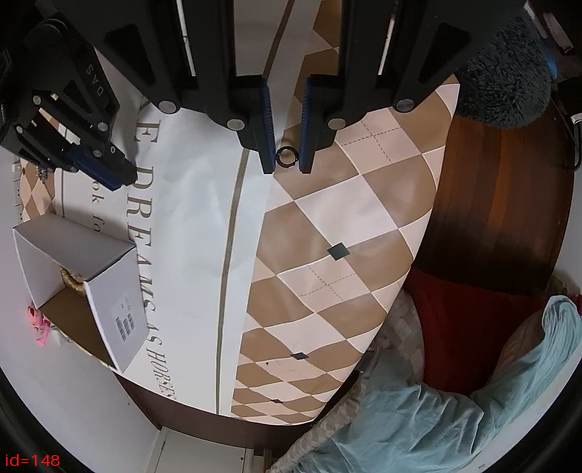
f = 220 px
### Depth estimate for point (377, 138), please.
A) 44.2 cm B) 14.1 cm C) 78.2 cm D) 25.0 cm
B)

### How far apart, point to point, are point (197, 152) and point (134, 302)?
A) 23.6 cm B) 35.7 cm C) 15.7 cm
C)

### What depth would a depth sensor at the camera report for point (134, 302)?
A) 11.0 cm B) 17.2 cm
B)

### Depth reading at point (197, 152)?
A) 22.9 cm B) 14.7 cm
B)

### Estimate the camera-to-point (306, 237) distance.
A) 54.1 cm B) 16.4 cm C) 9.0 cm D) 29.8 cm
B)

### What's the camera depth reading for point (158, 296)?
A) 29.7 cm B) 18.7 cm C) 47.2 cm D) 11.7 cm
B)

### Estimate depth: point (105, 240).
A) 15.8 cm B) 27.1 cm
A)

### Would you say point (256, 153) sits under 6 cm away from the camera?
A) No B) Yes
A)

